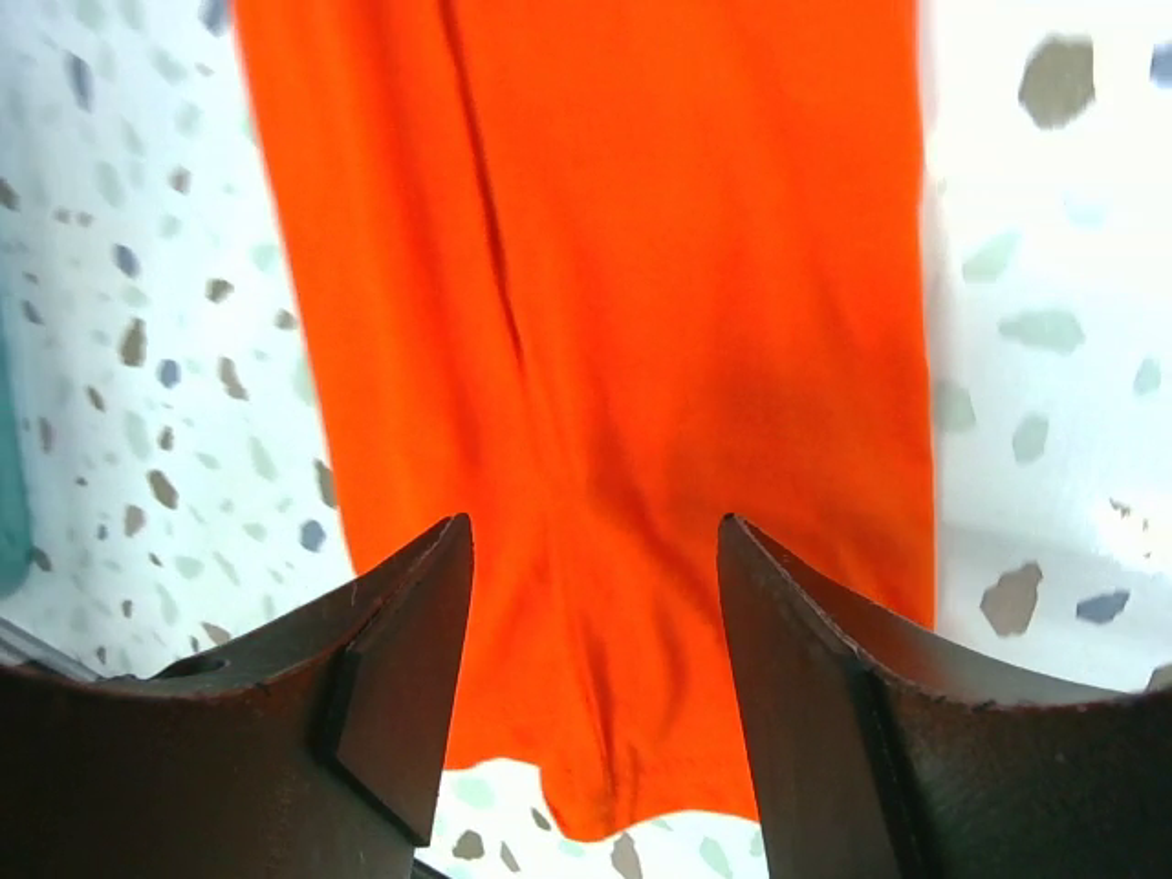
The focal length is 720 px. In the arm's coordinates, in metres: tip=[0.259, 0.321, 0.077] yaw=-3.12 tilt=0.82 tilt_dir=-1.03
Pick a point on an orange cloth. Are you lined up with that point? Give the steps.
Orange cloth: pixel (605, 242)
Spot straight below the gripper: (698, 477)
Error right in the picture ~ -0.026 m
Error up in the picture ~ 0.065 m
Picture right, in the arm's axes = (cos(yaw), sin(yaw)) = (cos(-3.12), sin(-3.12)) = (-1.000, -0.022)
Picture up, in the arm's axes = (-sin(yaw), cos(yaw)) = (0.022, -1.000)
Move = error right * picture right + error up * picture up = -0.026 * (-1.000, -0.022) + 0.065 * (0.022, -1.000) = (0.027, -0.064) m
New position = tip + move = (0.259, 0.321) + (0.027, -0.064) = (0.286, 0.257) m
Distance to move = sqrt(0.027**2 + (-0.064)**2) = 0.069 m
Lined up (within 0.02 m)? 0.069 >= 0.02, so no
